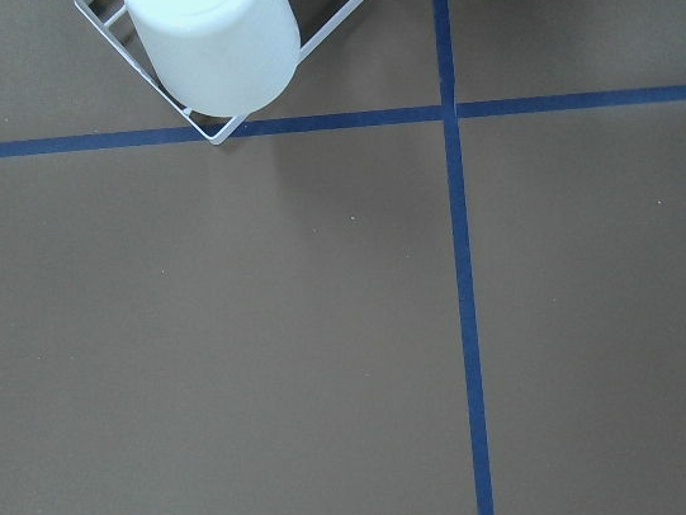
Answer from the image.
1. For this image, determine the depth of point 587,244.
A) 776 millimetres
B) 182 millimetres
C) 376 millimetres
C
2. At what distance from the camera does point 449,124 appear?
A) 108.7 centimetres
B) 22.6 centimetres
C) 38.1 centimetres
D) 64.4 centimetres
C
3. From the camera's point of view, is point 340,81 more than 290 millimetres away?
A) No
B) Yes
B
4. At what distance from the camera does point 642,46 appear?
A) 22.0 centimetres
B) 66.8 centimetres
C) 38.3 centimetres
C
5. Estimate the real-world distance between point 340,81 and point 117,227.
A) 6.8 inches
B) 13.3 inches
A
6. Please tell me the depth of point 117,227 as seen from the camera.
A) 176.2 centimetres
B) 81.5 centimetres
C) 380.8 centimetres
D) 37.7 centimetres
D
